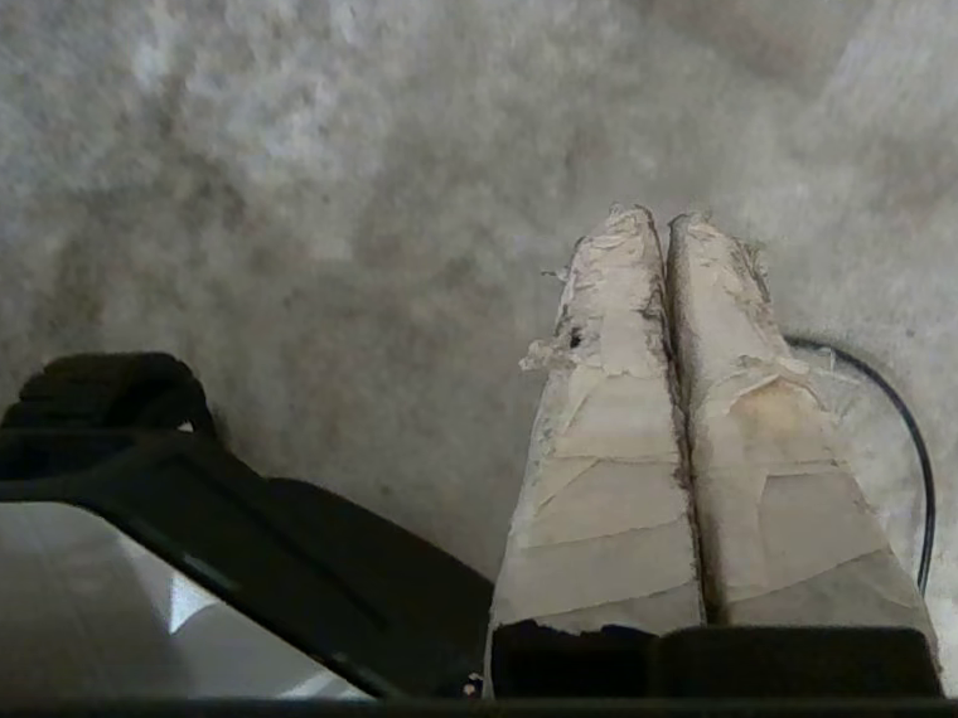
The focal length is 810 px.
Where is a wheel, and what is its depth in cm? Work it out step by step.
Position in the image: (126, 388)
Opposite edges: (22, 388), (205, 397)
Apparent size = √((205 − 22)² + (397 − 388)²) = 183 px
Actual size ≈ 10.6 cm
Distance = focal length × actual size / apparent size = 810 × 10.6 / 183 = 46.9 cm
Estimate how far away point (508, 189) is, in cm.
51.9
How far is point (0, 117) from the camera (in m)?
0.532
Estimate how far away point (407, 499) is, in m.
0.562
